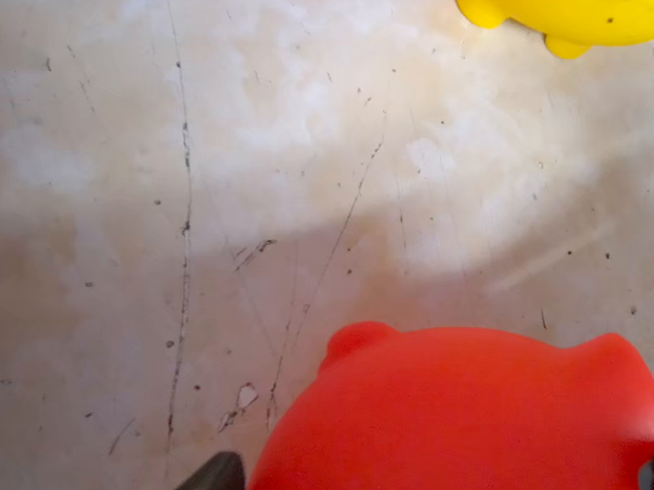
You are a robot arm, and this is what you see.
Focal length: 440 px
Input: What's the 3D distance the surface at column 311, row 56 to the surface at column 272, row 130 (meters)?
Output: roughly 0.033 meters
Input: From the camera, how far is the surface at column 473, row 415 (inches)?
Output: Looks like 3.3 inches.
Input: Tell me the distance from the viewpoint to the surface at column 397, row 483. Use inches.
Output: Maybe 3.2 inches.
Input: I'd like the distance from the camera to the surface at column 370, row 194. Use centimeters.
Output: 17.6 centimeters from the camera.
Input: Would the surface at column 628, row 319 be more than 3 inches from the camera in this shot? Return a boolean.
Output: True
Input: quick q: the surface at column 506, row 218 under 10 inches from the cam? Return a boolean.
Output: True
